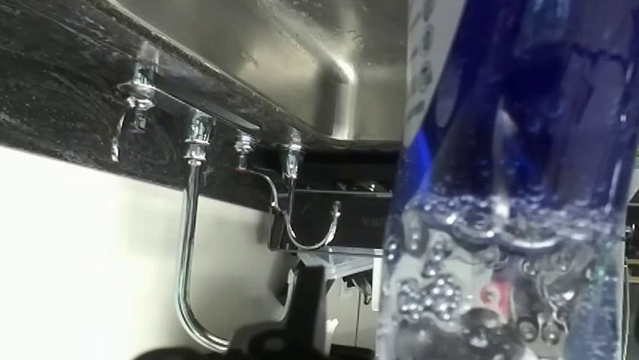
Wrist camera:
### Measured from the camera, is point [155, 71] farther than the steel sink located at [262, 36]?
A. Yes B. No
B.

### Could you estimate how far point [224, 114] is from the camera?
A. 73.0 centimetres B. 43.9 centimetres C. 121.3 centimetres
A.

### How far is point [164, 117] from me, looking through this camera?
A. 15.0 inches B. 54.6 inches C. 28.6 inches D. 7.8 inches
C.

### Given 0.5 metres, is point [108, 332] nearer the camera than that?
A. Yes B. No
B.

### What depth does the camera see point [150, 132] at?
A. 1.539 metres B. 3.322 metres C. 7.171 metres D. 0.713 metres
D.

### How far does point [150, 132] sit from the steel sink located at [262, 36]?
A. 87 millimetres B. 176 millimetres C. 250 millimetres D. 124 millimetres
B.

